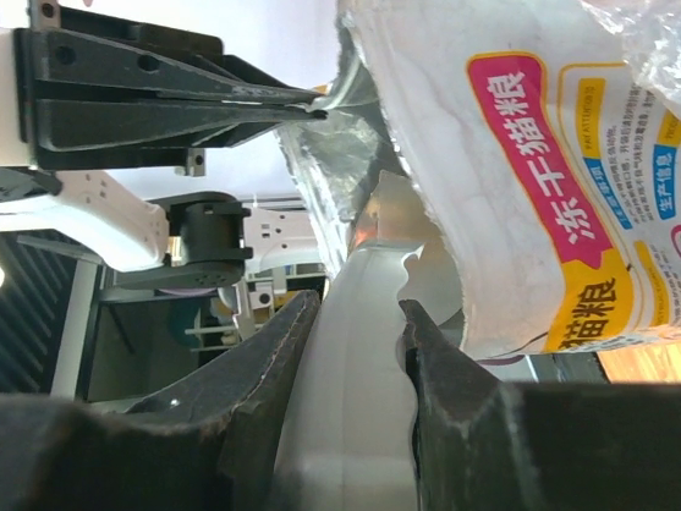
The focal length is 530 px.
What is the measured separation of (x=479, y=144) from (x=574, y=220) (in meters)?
0.044

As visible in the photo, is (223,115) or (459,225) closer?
(459,225)

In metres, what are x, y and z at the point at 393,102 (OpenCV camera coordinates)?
(0.018, -0.052, 0.175)

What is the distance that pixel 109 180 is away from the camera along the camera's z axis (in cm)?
46.4

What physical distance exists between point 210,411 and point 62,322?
4700 mm

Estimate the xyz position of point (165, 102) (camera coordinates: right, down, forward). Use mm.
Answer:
(-79, -70, 243)

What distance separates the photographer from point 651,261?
0.197 metres

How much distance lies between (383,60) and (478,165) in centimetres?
4.9

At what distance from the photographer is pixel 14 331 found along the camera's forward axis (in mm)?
3706

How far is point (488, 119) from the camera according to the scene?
188mm

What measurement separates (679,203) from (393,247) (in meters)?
0.138

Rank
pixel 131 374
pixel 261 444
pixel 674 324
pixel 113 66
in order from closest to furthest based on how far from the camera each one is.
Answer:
pixel 261 444, pixel 674 324, pixel 113 66, pixel 131 374

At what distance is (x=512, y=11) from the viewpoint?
7.02 inches

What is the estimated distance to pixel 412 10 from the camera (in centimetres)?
18.0

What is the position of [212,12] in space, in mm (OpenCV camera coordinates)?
(-169, -323, 699)

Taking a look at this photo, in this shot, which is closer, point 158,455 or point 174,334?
point 158,455

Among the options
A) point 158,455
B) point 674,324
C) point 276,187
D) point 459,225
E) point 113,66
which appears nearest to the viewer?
point 158,455

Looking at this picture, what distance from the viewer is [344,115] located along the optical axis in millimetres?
243

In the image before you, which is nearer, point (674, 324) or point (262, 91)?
point (674, 324)

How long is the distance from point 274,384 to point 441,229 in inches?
3.48

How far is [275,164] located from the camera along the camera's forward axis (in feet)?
3.007

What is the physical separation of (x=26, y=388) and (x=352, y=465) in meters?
4.395

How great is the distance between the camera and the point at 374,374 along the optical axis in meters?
0.108
